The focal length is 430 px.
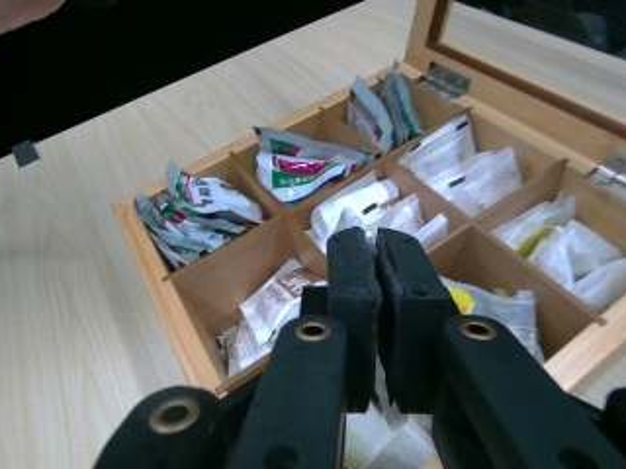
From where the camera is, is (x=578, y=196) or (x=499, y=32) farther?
(x=499, y=32)

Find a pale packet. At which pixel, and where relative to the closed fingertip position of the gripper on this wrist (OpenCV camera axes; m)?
[384,440], offset (0.014, 0.075, 0.054)

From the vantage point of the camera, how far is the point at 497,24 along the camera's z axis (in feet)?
1.578

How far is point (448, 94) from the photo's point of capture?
28.0 cm

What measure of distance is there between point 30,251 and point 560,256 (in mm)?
389

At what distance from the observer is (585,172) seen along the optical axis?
0.217m

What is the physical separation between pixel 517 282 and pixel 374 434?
0.311 ft

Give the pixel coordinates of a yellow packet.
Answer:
[464,298]

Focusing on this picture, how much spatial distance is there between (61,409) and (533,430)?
11.48 inches

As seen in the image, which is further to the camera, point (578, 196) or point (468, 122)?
point (468, 122)

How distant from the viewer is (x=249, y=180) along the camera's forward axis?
26.3 cm

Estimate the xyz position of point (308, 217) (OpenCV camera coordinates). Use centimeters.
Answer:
(-0.3, -0.9, 24.2)

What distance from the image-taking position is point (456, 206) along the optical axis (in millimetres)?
213

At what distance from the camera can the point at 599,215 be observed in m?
0.217

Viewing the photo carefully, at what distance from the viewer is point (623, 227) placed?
0.209m

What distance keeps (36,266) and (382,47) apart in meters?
0.411

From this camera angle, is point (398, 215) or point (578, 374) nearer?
point (578, 374)

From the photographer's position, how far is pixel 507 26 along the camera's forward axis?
476 mm

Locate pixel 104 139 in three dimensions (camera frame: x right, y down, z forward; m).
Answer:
(-0.219, -0.100, 0.455)
